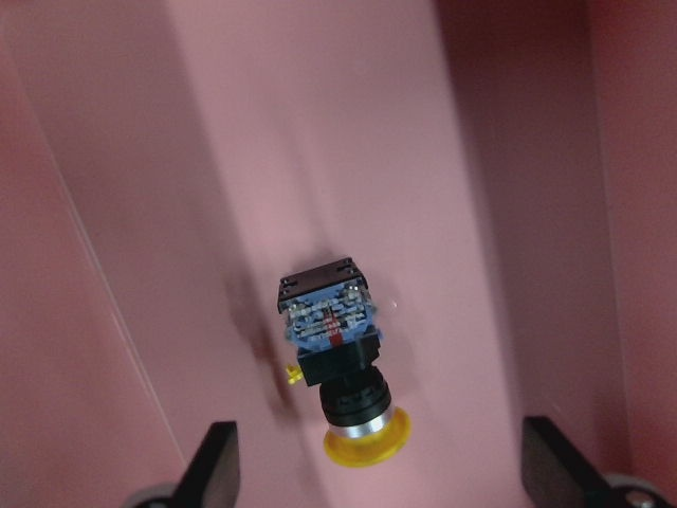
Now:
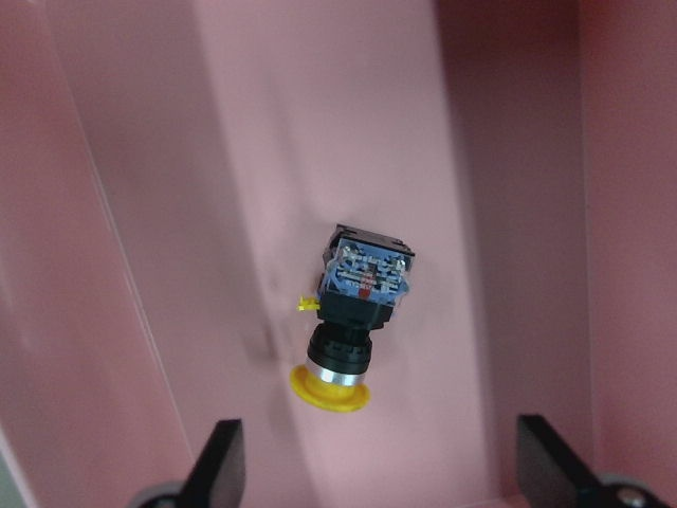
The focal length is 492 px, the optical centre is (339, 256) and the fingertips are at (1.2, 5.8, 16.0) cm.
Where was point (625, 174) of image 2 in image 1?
[648, 169]
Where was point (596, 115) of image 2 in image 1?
[611, 108]
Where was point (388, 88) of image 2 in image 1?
[393, 96]
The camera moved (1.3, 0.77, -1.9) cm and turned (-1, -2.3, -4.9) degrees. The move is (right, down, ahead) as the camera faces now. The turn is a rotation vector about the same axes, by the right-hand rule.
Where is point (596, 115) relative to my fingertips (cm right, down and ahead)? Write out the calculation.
In image 1: (611, 108)
Lens distortion: small
Without the rotation = (611, 108) rotated by (1, 2.3, 4.9) degrees = (651, 120)
Disparity in x = 651 - 596 = 55 px
Pixels from centre = 651 - 339 = 312 px
Depth = (focal length × move right - pixels from centre × move ahead) / disparity = (492 × 1.3 - 312 × (-1.9)) / 55 = (639.6 - (-592.8)) / 55 = 1232.4 / 55 = 22.4 cm
Right of the camera = (x - centre x) × depth / focal length = (596 - 339) × 22.4 / 492 = 11.7 cm
Down from the camera = (y - centre y) × depth / focal length = (115 - 256) × 22.4 / 492 = -6.4 cm
Offset = (right, down, depth) - fingertips = (11.7, -6.4, 22.4) - (1.2, 5.8, 16.0) = (10.5, -12.2, 6.4) cm
Would closing now pinch that exact spot? no
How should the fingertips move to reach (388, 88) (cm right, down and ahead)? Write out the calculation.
In image 1: (393, 96)
Lens distortion: small
Without the rotation = (393, 96) rotated by (1, 2.3, 4.9) degrees = (427, 92)
Disparity in x = 427 - 388 = 39 px
Pixels from centre = 427 - 339 = 88 px
Depth = (focal length × move right - pixels from centre × move ahead) / disparity = (492 × 1.3 - 88 × (-1.9)) / 39 = (639.6 - (-167.2)) / 39 = 806.8 / 39 = 20.7 cm
Right of the camera = (x - centre x) × depth / focal length = (388 - 339) × 20.7 / 492 = 2.1 cm
Down from the camera = (y - centre y) × depth / focal length = (88 - 256) × 20.7 / 492 = -7.1 cm
Offset = (right, down, depth) - fingertips = (2.1, -7.1, 20.7) - (1.2, 5.8, 16.0) = (0.9, -12.9, 4.7) cm
Would closing now pinch that exact spot? no
